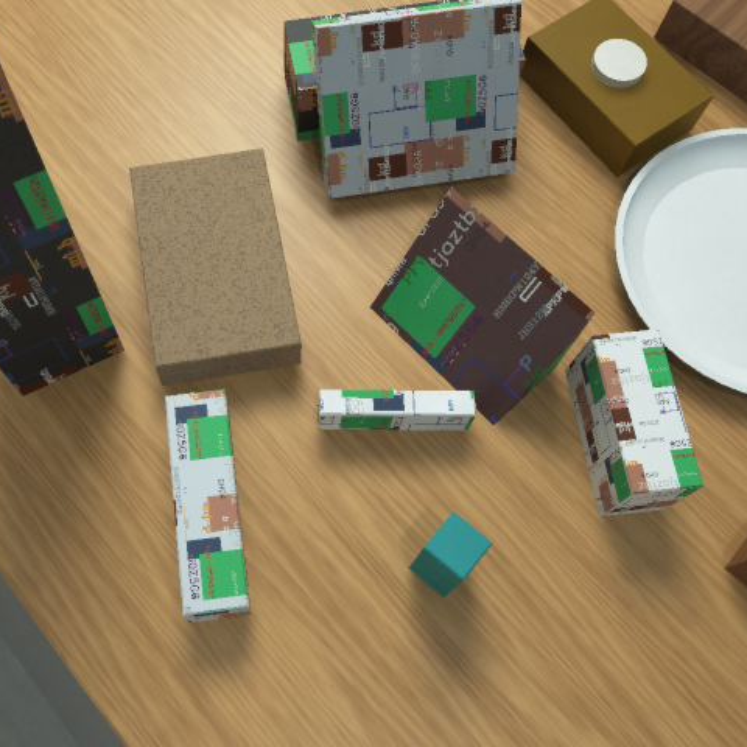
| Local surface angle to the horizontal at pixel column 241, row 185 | 0° |
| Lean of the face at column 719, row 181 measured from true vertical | 90° |
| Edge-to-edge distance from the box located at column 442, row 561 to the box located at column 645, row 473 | 2.8 inches |
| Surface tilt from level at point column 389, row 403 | 0° |
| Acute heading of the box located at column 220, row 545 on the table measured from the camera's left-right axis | 81° |
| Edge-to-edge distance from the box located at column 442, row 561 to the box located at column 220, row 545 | 3.1 inches |
